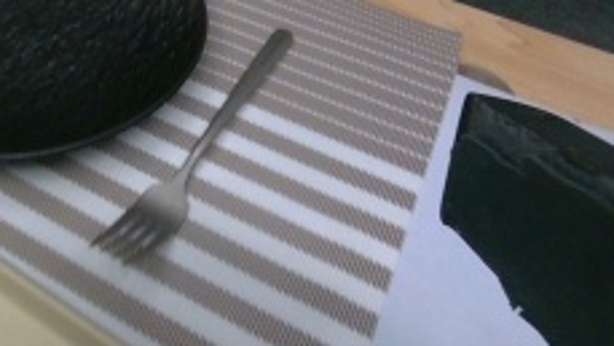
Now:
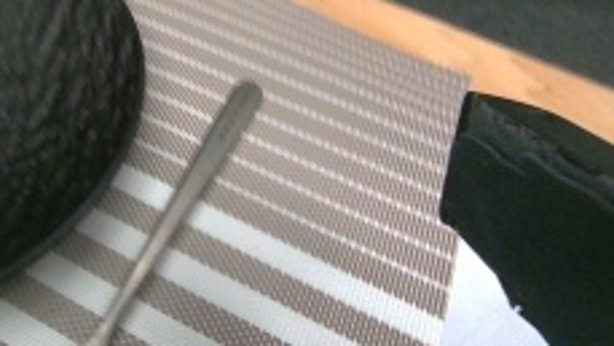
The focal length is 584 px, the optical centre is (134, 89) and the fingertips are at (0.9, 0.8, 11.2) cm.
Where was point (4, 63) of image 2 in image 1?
[105, 15]
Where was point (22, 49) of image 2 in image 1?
[118, 6]
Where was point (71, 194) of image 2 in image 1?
[157, 91]
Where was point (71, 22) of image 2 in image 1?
out of view
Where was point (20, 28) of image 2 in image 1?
out of view
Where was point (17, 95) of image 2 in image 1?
[116, 34]
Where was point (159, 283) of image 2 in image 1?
[219, 150]
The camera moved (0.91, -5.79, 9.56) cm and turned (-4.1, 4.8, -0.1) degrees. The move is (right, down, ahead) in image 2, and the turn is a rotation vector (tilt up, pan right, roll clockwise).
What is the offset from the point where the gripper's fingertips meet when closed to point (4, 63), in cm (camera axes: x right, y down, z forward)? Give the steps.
In image 1: (105, 15)
Lens distortion: small
With the camera's turn undone = (105, 15) rotated by (4.1, -4.8, 0.1) degrees = (55, -29)
Disparity in y = -29 − 63 = -92 px
Pixels from centre = -29 − 89 = -118 px
Depth = (focal length × move down − pixels from centre × move ahead) / disparity = (584 × (-5.79) − (-118) × 9.56) / (-92) = (-3381.36 − (-1128.08)) / (-92) = -2253.28 / (-92) = 24.5 cm
Right of the camera = (x − centre x) × depth / focal length = (4 − 134) × 24.5 / 584 = -5.5 cm
Down from the camera = (y − centre y) × depth / focal length = (63 − 89) × 24.5 / 584 = -1.1 cm
Offset = (right, down, depth) − fingertips = (-5.5, -1.1, 24.5) − (0.9, 0.8, 11.2) = (-6.4, -1.9, 13.3) cm
Between the fingers? no
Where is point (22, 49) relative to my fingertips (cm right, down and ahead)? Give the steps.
In image 1: (118, 6)
Lens distortion: small
With the camera's turn undone = (118, 6) rotated by (4.1, -4.8, 0.1) degrees = (68, -38)
Disparity in y = -38 − 49 = -87 px
Pixels from centre = -38 − 89 = -127 px
Depth = (focal length × move down − pixels from centre × move ahead) / disparity = (584 × (-5.79) − (-127) × 9.56) / (-87) = (-3381.36 − (-1214.12)) / (-87) = -2167.24 / (-87) = 24.9 cm
Right of the camera = (x − centre x) × depth / focal length = (22 − 134) × 24.9 / 584 = -4.8 cm
Down from the camera = (y − centre y) × depth / focal length = (49 − 89) × 24.9 / 584 = -1.7 cm
Offset = (right, down, depth) − fingertips = (-4.8, -1.7, 24.9) − (0.9, 0.8, 11.2) = (-5.7, -2.5, 13.7) cm
Between the fingers? no
